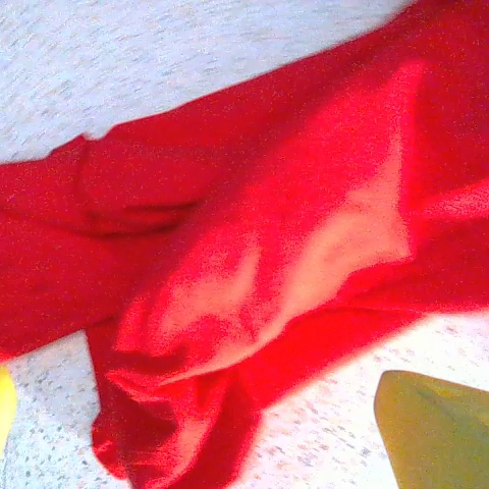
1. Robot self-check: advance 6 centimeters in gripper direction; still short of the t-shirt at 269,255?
yes
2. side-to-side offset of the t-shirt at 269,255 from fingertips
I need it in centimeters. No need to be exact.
right 3 centimeters
